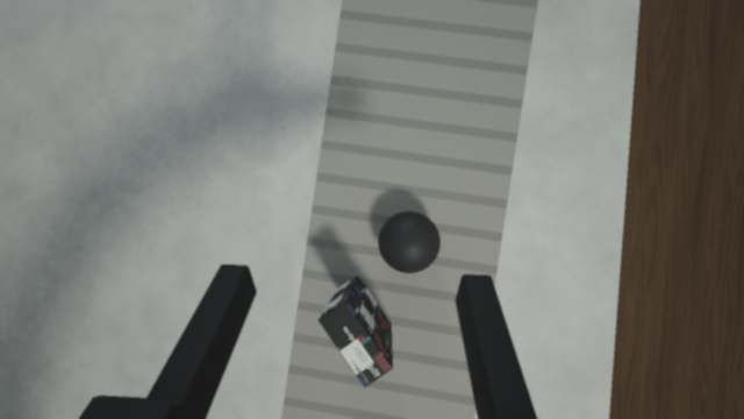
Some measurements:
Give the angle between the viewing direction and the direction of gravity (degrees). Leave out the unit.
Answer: 3
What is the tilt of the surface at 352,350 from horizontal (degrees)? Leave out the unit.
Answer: 0
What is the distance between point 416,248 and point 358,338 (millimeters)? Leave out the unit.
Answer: 98
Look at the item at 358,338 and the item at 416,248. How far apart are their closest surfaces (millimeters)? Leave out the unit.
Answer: 39
